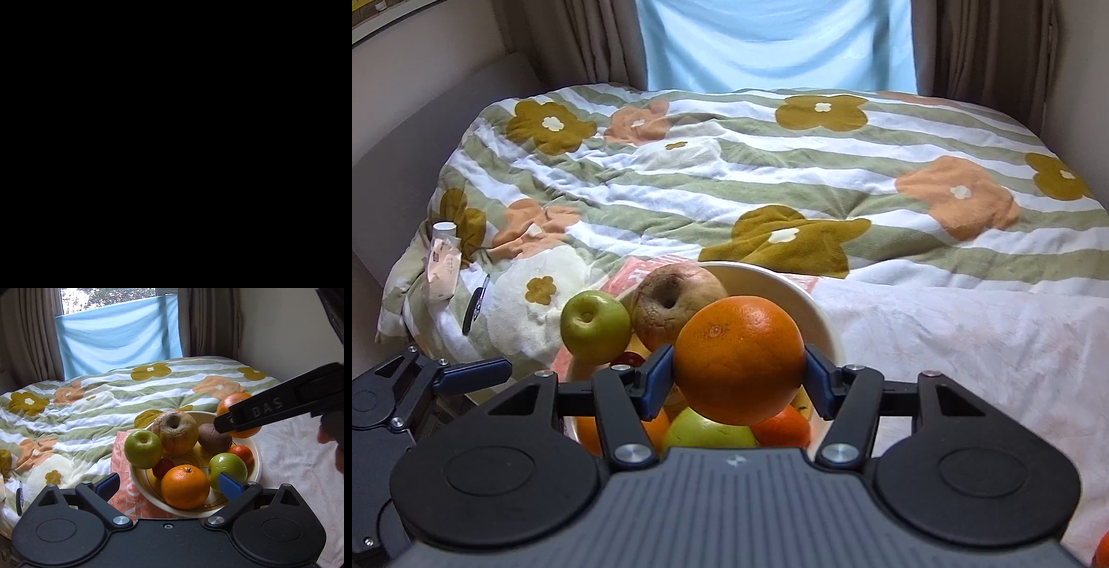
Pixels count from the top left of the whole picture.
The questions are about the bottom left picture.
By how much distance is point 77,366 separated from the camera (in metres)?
1.216

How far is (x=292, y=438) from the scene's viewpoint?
0.908 feet

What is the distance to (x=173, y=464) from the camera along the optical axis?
0.774 feet

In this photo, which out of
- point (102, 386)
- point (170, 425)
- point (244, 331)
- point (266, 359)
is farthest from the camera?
point (244, 331)

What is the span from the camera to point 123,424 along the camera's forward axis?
2.178 feet

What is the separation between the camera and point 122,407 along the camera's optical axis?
0.747m

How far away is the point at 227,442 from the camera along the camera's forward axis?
24.3 cm

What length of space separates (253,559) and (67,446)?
2.374 feet

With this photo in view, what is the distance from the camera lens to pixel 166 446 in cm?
23.2

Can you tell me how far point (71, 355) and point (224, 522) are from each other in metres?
1.610

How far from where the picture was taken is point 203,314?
3.506ft

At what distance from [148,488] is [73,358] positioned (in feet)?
4.902

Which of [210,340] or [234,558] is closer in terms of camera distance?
[234,558]

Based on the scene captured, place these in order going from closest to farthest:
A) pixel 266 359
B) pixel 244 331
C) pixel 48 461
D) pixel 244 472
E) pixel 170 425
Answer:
pixel 244 472, pixel 170 425, pixel 48 461, pixel 266 359, pixel 244 331

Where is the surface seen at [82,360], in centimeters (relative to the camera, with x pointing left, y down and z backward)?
(79.2, -70.9, -119.0)

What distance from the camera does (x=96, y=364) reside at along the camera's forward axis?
4.129 feet

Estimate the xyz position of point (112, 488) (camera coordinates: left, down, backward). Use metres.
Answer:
(0.048, 0.043, -0.128)

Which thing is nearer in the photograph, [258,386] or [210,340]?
[258,386]

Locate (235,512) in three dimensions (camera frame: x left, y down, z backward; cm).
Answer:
(-3.2, 3.6, -6.6)

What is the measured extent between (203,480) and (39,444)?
78.5 centimetres

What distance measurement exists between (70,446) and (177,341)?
132.6 centimetres

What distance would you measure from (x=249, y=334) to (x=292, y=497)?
1506 millimetres

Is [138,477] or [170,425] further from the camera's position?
[170,425]
